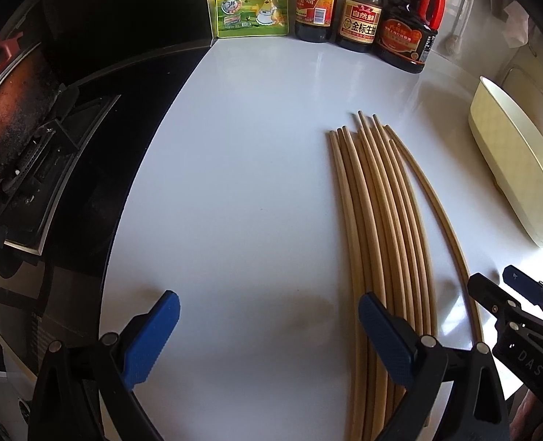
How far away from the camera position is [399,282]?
117 mm

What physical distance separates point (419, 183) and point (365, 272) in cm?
10.1

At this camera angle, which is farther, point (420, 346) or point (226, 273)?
point (226, 273)

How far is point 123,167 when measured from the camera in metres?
0.166

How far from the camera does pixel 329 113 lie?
7.61 inches

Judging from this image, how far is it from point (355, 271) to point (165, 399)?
0.145 meters

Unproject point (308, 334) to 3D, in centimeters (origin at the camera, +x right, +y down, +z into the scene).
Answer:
(2.1, 6.4, 11.4)

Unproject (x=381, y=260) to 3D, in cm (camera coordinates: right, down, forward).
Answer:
(6.9, 2.5, 12.8)

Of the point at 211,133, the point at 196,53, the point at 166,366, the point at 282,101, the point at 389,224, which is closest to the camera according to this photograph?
the point at 166,366

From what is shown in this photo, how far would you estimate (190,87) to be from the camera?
217 millimetres

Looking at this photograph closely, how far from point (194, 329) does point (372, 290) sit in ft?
0.358

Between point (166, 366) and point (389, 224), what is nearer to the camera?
point (166, 366)

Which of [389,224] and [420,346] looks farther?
[389,224]

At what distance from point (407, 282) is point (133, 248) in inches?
7.35

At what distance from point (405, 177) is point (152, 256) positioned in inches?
7.94

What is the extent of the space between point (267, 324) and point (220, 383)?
46 millimetres

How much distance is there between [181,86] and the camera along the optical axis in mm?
220

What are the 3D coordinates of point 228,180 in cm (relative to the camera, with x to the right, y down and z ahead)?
(-3.0, -2.9, 15.7)

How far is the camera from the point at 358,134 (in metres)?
0.180

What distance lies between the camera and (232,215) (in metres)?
0.145

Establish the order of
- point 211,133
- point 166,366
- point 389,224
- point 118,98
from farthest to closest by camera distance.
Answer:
1. point 118,98
2. point 211,133
3. point 389,224
4. point 166,366

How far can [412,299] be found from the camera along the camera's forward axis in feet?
0.384

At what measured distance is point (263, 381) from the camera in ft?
0.333
